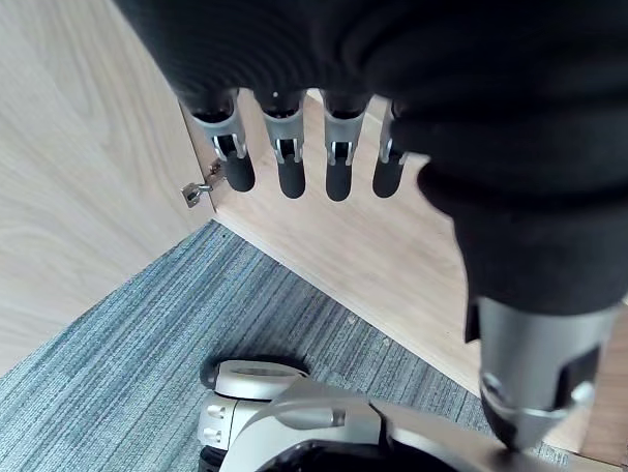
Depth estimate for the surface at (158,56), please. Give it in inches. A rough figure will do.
Around 3 in.
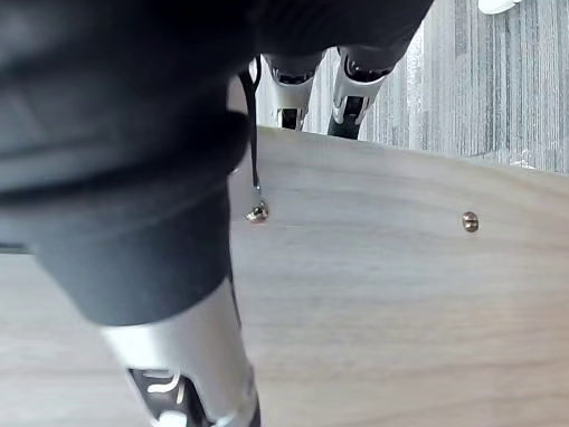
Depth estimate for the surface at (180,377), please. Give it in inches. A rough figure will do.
Around 2 in.
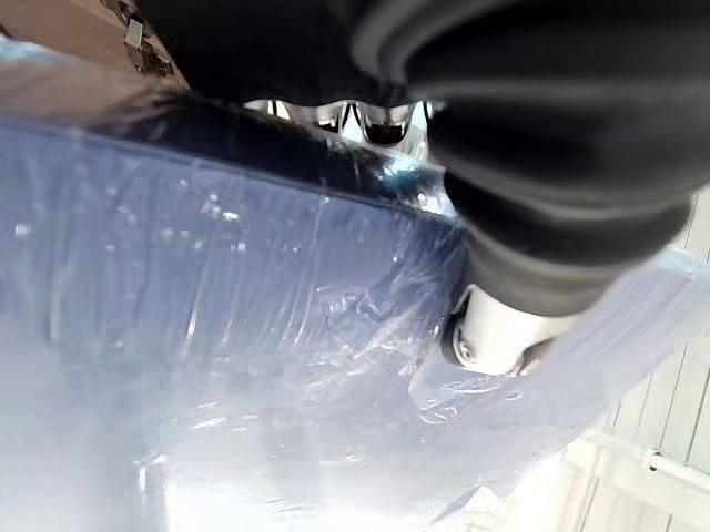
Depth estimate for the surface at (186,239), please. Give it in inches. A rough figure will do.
Around 3 in.
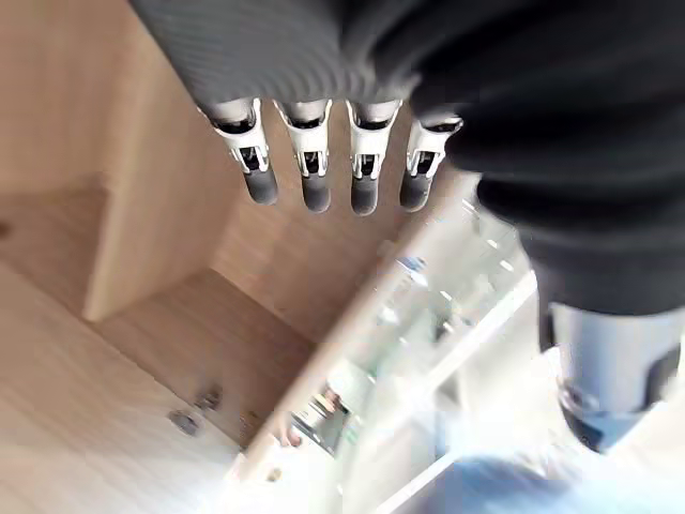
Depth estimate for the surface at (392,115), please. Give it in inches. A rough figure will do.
Around 5 in.
